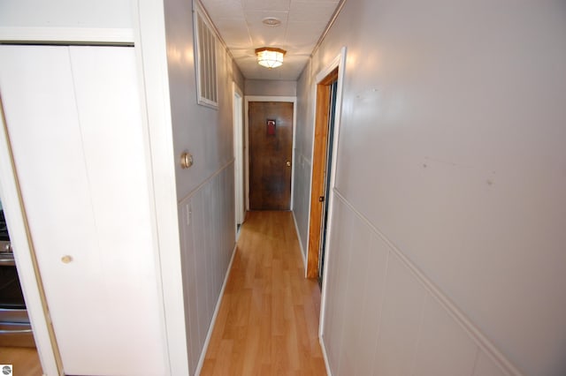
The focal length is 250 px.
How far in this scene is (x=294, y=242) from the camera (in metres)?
3.48

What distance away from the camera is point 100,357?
59.8 inches

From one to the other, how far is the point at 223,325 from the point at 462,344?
75.1 inches

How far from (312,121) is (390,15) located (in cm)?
161

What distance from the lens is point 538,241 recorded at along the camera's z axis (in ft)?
1.27

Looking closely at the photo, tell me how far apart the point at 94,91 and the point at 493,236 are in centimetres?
159

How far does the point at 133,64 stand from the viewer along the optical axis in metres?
1.16

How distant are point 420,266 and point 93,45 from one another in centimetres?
161

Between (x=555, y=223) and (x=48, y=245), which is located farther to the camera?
(x=48, y=245)

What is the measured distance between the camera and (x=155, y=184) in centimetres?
119

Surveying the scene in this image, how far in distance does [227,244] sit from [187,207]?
1.41 m

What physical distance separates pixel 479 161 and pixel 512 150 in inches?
2.7

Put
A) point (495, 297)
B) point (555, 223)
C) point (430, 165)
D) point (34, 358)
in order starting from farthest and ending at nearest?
point (34, 358) > point (430, 165) > point (495, 297) > point (555, 223)

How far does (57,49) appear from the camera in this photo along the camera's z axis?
1.14 metres

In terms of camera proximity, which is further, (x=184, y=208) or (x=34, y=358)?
(x=34, y=358)

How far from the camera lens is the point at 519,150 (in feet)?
1.37

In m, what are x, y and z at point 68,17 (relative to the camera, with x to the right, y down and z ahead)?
(-0.97, -0.77, 1.11)

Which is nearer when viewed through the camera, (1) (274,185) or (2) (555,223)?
(2) (555,223)

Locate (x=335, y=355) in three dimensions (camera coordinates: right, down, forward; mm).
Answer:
(317, 1008, 1481)

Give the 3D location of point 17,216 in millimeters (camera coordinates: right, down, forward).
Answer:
(-1383, 150, 1281)

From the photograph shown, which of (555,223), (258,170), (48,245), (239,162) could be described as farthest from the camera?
(258,170)

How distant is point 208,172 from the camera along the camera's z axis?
72.7 inches

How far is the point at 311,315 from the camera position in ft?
7.09
